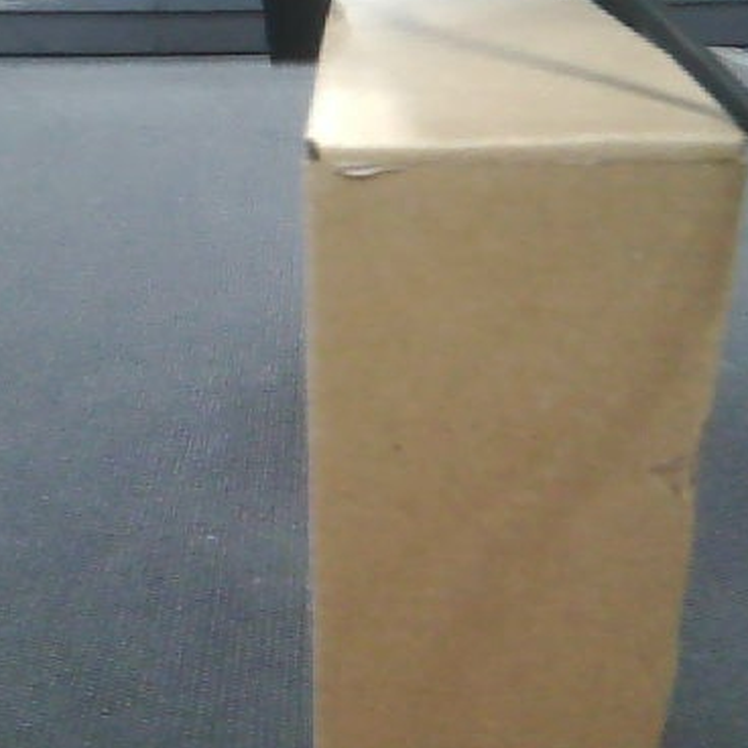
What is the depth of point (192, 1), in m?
0.944
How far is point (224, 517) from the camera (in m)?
0.309
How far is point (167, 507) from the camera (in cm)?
31.6
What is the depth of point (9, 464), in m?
0.343
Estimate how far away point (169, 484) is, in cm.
32.8
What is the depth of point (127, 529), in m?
0.303
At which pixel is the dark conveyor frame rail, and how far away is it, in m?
(143, 9), 0.949 m
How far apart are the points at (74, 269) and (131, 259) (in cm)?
3.1
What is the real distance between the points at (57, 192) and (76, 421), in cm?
28.6
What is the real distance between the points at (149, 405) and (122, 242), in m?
0.185
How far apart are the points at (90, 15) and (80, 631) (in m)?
0.799
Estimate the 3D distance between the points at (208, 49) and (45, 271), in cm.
52.0
